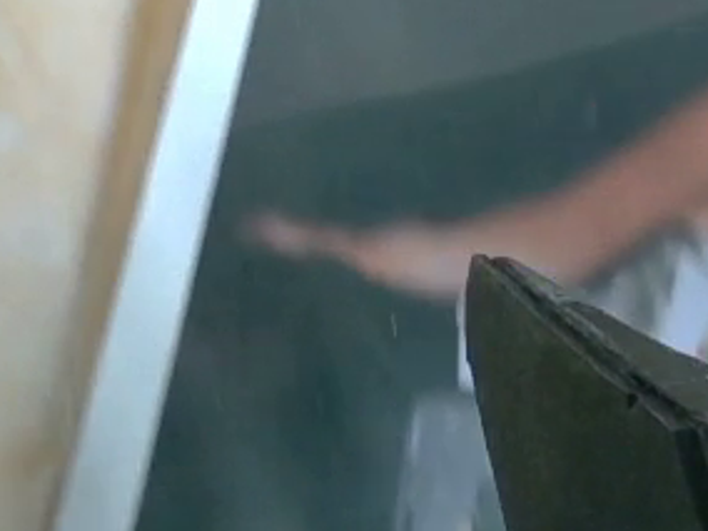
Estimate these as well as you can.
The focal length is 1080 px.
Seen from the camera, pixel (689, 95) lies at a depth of 11.8 in.
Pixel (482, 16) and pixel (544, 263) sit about 2.8 in from each other.
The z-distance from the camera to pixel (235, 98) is 11.0 in.
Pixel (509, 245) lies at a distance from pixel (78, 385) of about 4.4 in.
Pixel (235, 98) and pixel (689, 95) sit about 4.7 in from each other.
